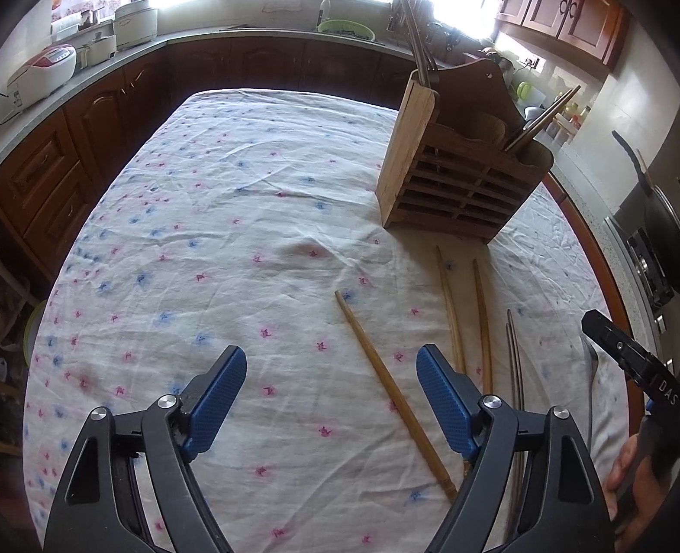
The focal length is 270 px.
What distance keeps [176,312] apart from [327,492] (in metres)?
0.160

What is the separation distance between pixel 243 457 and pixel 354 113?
47.2 cm

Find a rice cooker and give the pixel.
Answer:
(43,71)

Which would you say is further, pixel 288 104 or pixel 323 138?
pixel 288 104

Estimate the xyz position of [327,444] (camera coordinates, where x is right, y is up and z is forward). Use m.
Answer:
(-0.007, -0.105, 0.145)

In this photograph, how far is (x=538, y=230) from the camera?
34.2 centimetres

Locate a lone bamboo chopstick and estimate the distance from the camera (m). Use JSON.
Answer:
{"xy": [385, 383], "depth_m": 0.173}

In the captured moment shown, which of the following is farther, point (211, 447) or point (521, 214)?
point (521, 214)

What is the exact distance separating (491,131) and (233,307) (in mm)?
253

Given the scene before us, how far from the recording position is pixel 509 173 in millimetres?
197

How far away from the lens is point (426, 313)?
0.698ft

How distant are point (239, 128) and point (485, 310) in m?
0.373

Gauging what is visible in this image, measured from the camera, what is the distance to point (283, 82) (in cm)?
102.8

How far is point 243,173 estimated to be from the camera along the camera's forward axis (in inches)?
10.13

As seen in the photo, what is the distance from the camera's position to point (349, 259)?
224mm

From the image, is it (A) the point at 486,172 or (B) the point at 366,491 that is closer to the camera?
(B) the point at 366,491

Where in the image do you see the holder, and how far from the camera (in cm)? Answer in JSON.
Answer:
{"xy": [455, 188], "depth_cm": 22.0}

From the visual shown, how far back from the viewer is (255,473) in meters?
0.124

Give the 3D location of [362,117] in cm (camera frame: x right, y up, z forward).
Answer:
(4.0, 26.2, 38.6)

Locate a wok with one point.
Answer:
[662,236]

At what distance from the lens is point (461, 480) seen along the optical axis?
141 millimetres
